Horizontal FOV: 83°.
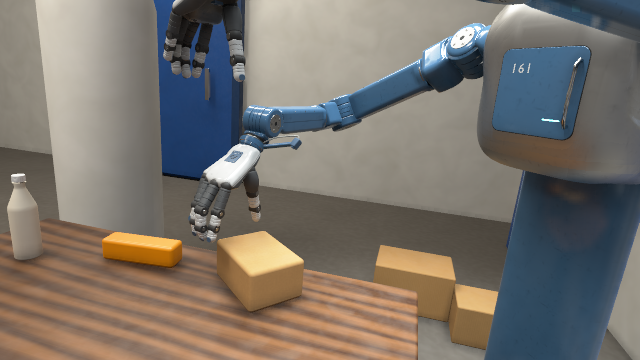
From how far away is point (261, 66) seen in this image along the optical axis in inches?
164.81

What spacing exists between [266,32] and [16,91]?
3.909 meters

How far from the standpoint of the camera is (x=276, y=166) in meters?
4.420

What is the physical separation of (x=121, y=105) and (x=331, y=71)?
271.5 centimetres

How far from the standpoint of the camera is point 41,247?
37.77 inches

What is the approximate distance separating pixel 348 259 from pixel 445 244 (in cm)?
97.8

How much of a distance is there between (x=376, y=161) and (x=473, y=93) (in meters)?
1.210

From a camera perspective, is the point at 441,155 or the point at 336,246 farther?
the point at 441,155

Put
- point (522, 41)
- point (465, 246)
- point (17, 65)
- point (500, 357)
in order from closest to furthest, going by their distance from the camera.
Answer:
point (522, 41) → point (500, 357) → point (465, 246) → point (17, 65)

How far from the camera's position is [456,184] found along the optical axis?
3930mm

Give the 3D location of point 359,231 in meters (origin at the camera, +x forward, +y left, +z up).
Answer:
(3.322, -0.361, -0.471)

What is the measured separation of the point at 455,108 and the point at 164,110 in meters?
3.415

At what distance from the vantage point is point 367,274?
2562 mm

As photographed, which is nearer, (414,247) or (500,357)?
(500,357)

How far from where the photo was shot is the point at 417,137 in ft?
12.871

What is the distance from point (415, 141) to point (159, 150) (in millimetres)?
2785

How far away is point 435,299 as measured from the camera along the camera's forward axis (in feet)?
6.790

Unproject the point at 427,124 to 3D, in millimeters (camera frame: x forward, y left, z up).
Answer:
(3867, -1144, 591)

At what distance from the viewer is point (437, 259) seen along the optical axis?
2241mm

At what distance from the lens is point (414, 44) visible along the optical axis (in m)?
3.724

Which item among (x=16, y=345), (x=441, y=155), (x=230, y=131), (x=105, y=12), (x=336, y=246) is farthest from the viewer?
(x=230, y=131)

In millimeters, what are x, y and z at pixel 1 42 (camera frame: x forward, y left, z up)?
(5055, 4433, 1914)

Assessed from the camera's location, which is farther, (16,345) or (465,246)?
(465,246)
